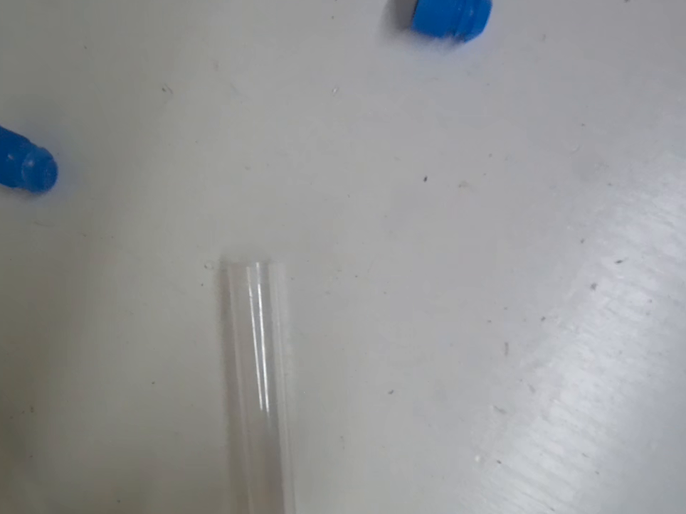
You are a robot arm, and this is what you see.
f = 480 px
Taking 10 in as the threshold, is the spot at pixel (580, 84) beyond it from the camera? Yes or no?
No.

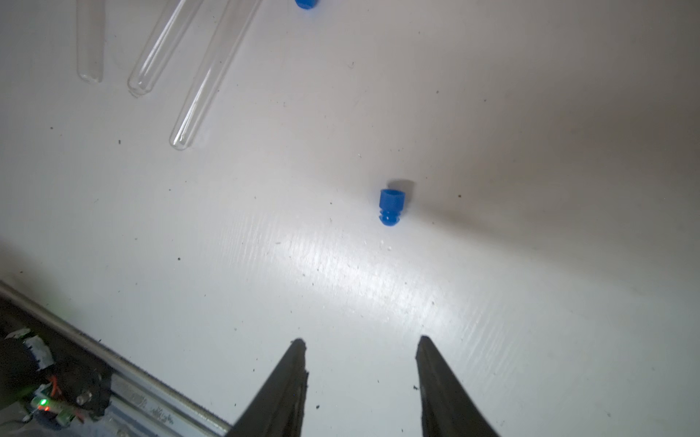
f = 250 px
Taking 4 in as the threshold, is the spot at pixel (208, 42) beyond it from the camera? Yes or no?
Yes.

